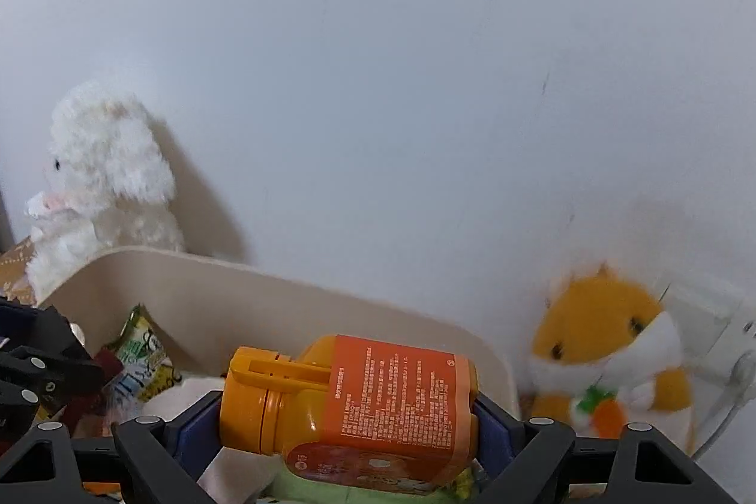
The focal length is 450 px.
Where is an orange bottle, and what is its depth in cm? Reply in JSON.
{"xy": [367, 414], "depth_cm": 11.2}
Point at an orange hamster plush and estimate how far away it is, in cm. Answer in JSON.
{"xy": [607, 349], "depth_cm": 25.0}
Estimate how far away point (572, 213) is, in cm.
28.8
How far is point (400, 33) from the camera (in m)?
0.258
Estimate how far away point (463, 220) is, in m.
0.322
